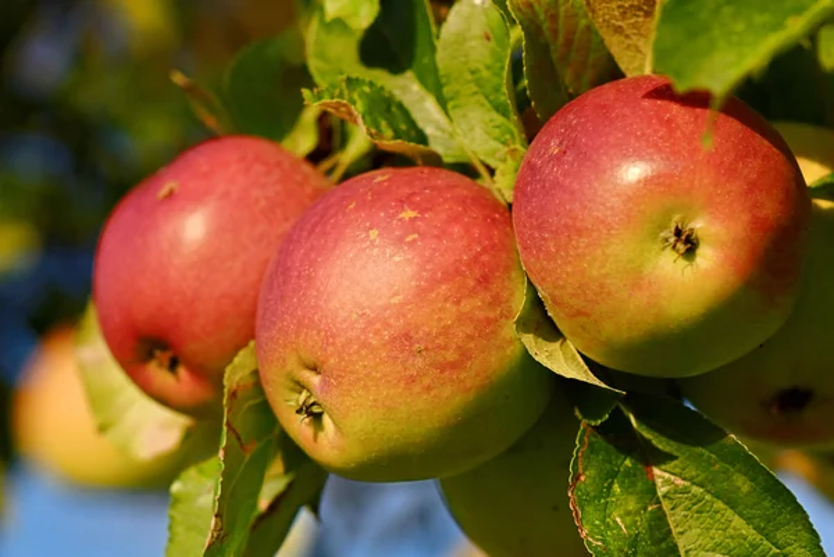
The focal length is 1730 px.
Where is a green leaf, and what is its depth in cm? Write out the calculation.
Position in the image: (399, 86)
Edge pixels: (307, 31), (469, 159)
Span in pixels = √((469 - 307)² + (159 - 31)²) = 206 px
Physical span ≈ 5.0 cm
Depth = focal length × physical span / span in pixels = 1730 × 5.0 / 206 = 42.0 cm
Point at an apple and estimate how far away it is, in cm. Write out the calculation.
Position in the image: (398, 329)
Edge pixels: (395, 168), (403, 479)
Span in pixels = √((403 - 395)² + (479 - 168)²) = 311 px
Physical span ≈ 6.5 cm
Depth = focal length × physical span / span in pixels = 1730 × 6.5 / 311 = 36.2 cm
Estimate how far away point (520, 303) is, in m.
0.365
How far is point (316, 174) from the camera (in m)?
0.427
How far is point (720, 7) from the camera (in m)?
0.310
